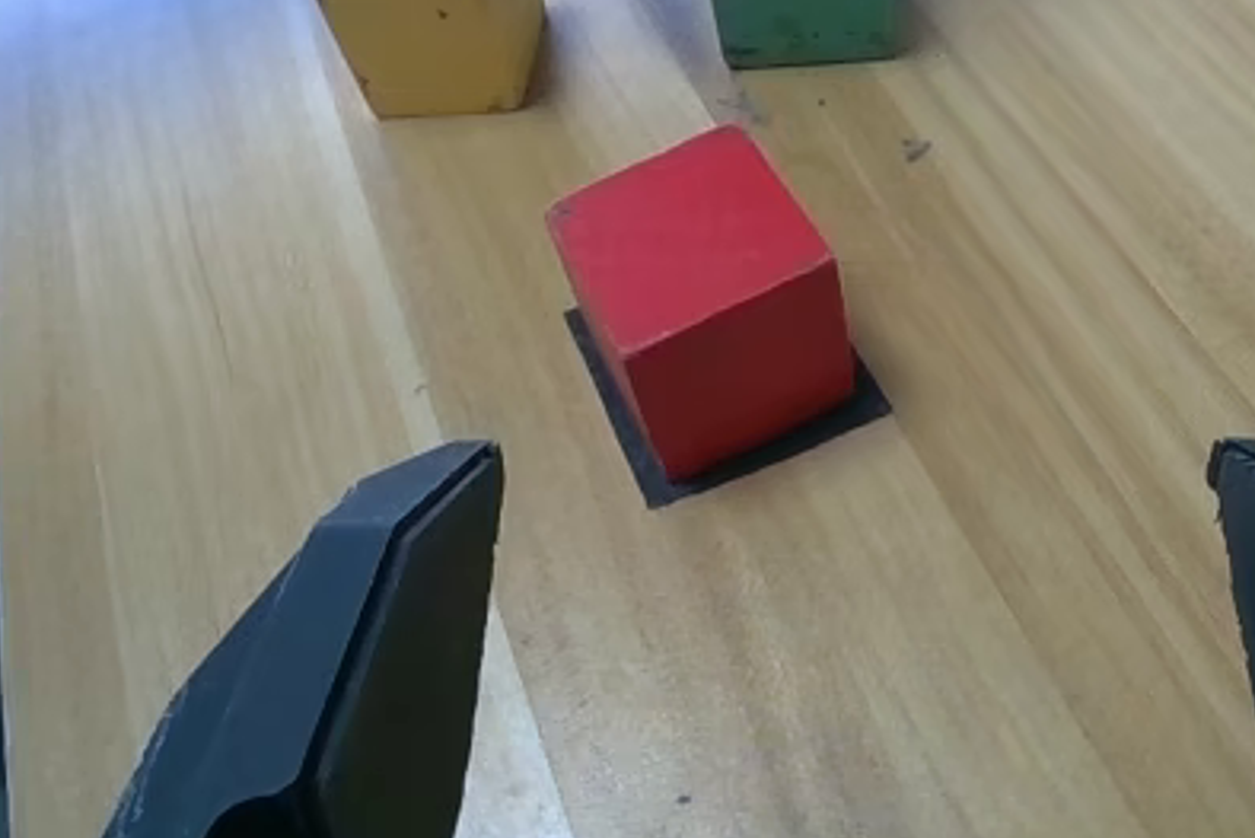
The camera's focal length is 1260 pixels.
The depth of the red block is 8.2 inches.
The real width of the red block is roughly 1.6 inches.
